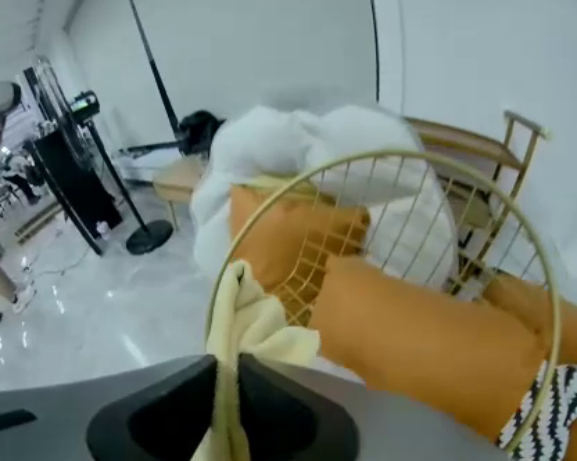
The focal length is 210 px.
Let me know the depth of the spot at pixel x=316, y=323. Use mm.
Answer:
About 367 millimetres.
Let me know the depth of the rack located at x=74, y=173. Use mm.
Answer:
About 1167 millimetres.
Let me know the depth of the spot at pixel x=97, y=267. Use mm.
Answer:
About 1176 millimetres.
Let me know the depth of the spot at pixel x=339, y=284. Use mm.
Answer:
About 354 millimetres.
